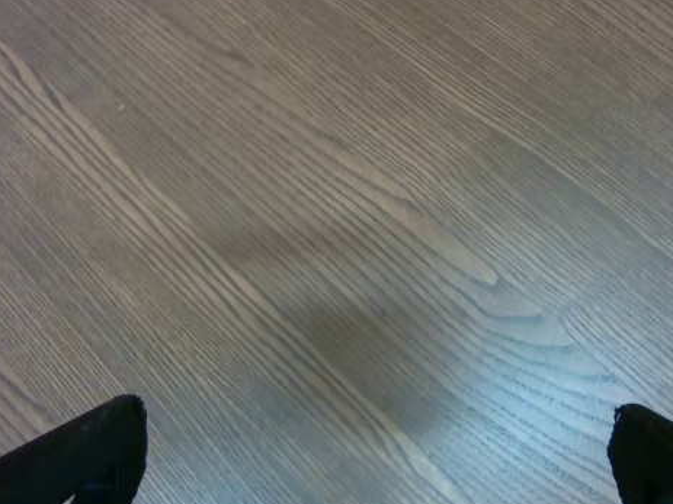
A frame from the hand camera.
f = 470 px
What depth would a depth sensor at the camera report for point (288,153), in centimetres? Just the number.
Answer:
35.9
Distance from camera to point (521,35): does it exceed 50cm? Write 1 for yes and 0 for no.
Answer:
0
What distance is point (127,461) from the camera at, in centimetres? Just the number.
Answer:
9.2
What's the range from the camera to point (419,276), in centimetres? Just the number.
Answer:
32.7
